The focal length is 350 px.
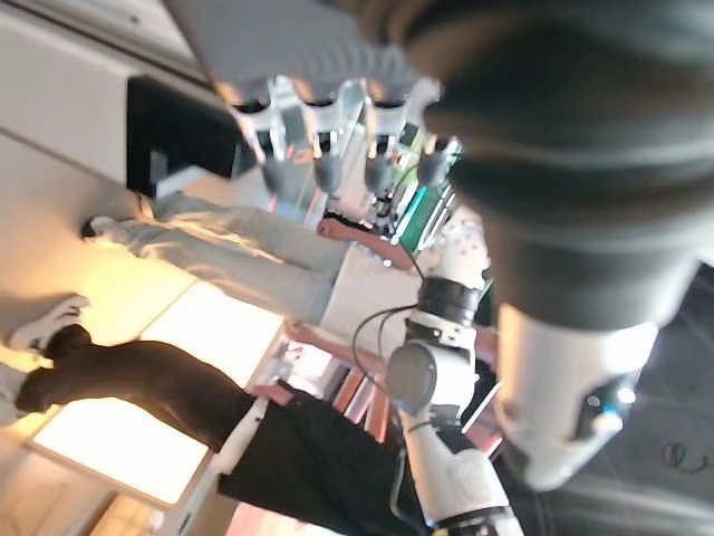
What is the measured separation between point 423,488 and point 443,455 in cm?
3.3

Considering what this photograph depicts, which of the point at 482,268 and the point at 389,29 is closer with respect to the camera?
the point at 389,29

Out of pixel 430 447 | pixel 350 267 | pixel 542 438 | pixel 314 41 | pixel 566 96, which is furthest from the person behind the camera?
pixel 350 267

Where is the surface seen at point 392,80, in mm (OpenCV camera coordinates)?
(7, -53, 89)

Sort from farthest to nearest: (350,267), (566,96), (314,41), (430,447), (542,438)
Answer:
(350,267), (430,447), (542,438), (314,41), (566,96)

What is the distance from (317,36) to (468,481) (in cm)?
32.6

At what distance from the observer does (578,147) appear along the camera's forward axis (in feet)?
0.157

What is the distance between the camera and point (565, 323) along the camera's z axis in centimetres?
7.2

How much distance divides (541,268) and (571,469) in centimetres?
7.3

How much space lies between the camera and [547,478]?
0.351 ft

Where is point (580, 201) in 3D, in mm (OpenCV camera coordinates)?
(33, -13, 53)

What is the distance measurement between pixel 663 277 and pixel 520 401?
4.9 centimetres

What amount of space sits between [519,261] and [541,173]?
0.019 meters

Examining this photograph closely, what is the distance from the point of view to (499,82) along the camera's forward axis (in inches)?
1.90

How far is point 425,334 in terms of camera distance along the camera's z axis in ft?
1.269

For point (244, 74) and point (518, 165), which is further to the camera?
point (244, 74)

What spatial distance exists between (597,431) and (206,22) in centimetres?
12.6

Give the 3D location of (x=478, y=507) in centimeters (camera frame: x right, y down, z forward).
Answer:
(9.1, 17.7, 28.2)

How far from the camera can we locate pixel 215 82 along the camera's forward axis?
85 mm

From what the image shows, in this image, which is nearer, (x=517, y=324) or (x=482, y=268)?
(x=517, y=324)

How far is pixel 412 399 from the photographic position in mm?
350

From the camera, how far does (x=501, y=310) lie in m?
0.083

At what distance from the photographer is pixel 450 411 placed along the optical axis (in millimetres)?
348
